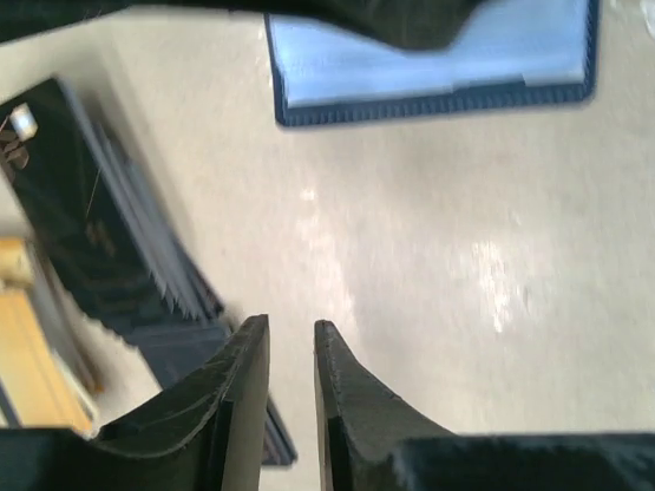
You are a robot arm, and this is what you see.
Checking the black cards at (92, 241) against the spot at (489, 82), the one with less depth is the spot at (489, 82).
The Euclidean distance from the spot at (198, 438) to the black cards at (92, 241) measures 172 millimetres.
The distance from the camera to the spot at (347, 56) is 169 millimetres.
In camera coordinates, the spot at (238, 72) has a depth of 189 millimetres.
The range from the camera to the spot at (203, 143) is 205 millimetres.
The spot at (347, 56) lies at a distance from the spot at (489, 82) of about 47 millimetres.
